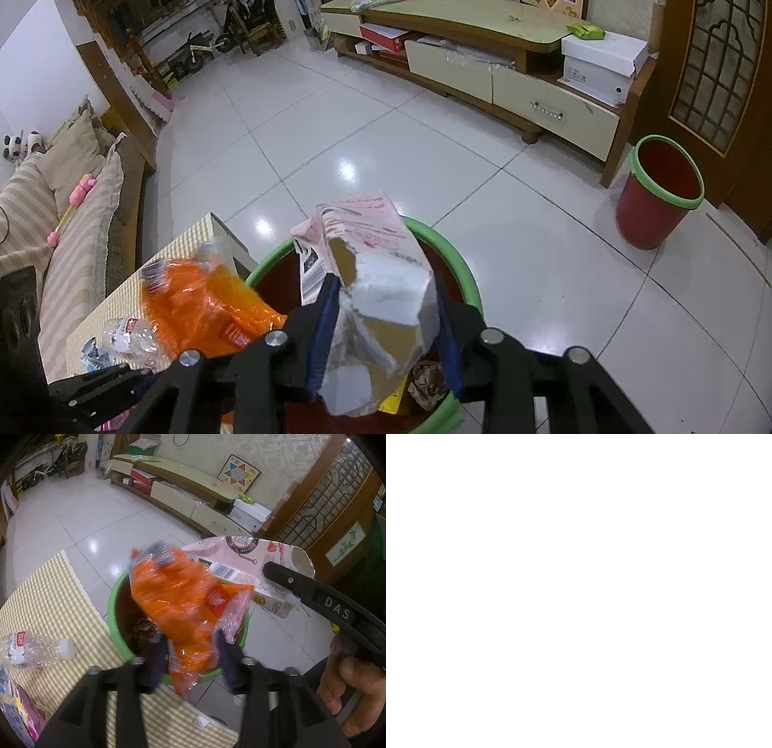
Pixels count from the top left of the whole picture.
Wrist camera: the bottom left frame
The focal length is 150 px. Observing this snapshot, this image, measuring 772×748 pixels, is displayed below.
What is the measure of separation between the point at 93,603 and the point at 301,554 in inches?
30.65

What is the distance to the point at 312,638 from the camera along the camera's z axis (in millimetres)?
983

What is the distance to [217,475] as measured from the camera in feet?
3.151

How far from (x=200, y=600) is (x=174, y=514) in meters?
1.274

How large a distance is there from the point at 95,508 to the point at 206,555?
1.377 m

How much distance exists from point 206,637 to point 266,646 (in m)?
0.859

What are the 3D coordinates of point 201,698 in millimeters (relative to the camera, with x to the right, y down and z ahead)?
(37, 457, 560)

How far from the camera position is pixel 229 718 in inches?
21.07

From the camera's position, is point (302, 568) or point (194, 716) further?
point (194, 716)

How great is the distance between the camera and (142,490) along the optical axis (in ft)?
3.524

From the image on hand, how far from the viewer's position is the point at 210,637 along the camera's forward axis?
10.7cm

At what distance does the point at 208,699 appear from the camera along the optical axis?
22.21 inches

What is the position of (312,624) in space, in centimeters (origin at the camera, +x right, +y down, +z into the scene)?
(115.3, 25.6, 107.0)

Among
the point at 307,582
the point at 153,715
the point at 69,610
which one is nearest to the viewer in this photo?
the point at 307,582

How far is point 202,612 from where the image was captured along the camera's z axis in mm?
109

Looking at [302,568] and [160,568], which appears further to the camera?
[302,568]

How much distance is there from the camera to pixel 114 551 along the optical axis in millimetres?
788
